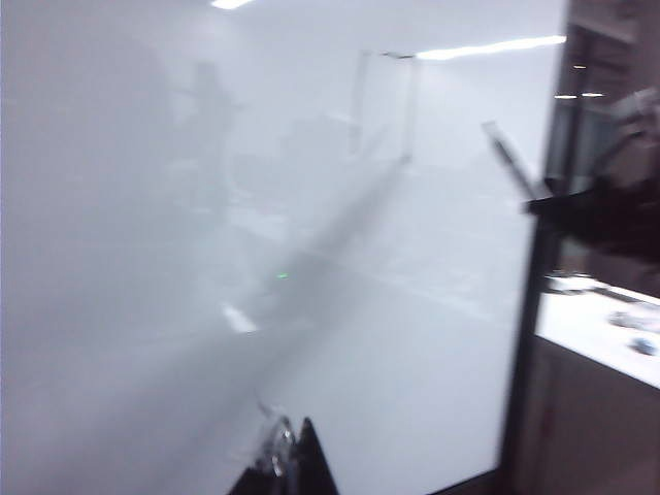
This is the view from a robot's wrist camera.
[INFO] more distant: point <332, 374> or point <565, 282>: point <565, 282>
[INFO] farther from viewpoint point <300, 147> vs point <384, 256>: point <384, 256>
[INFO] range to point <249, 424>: 19.2 inches
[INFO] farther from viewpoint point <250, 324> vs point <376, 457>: point <376, 457>
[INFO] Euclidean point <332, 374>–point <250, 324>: 5.0 inches
